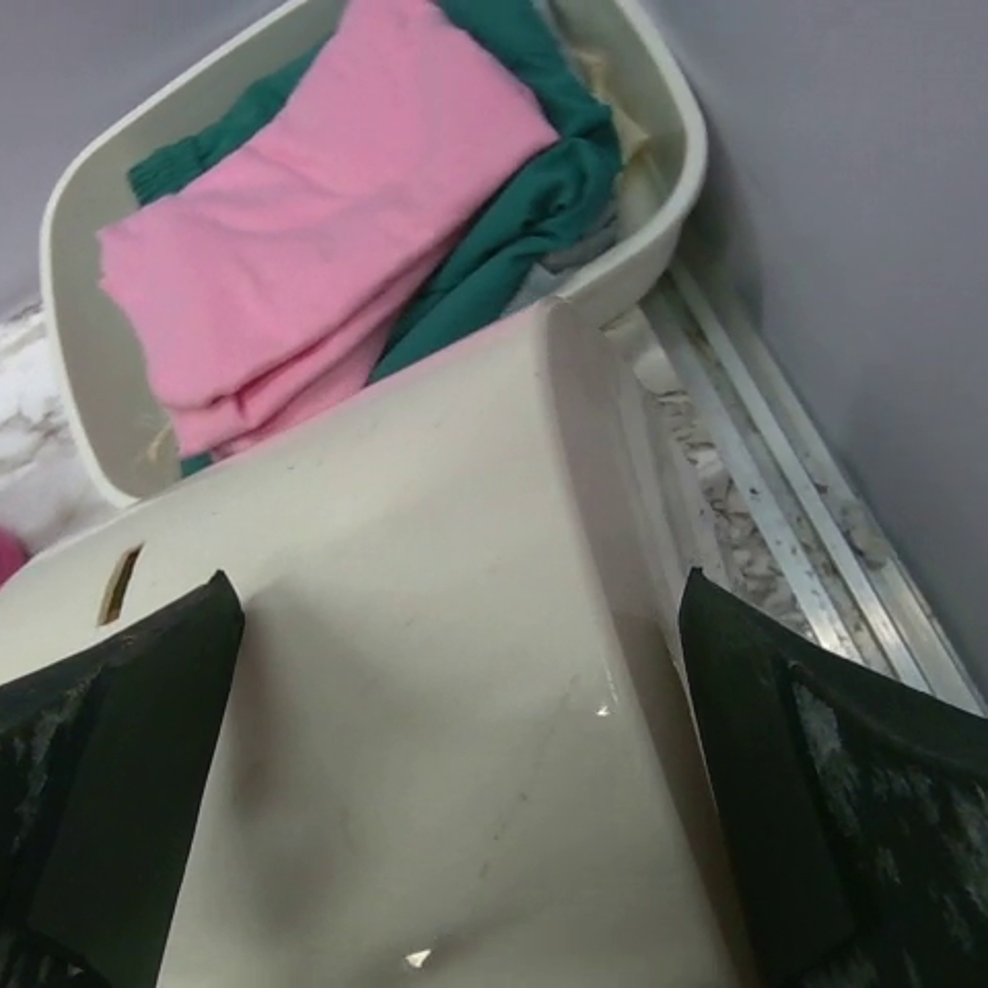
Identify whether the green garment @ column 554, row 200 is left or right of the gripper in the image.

right

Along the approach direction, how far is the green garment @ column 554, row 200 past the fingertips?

around 0.223m

